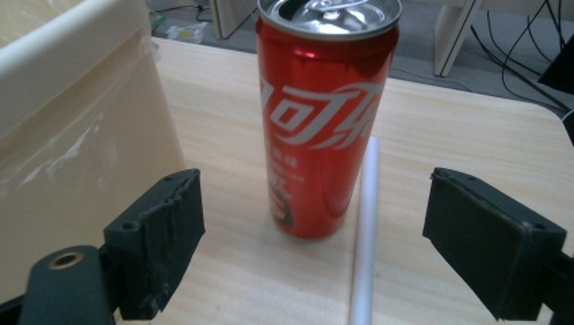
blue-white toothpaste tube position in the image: can't see any blue-white toothpaste tube
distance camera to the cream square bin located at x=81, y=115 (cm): 11.0
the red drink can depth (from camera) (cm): 12.5
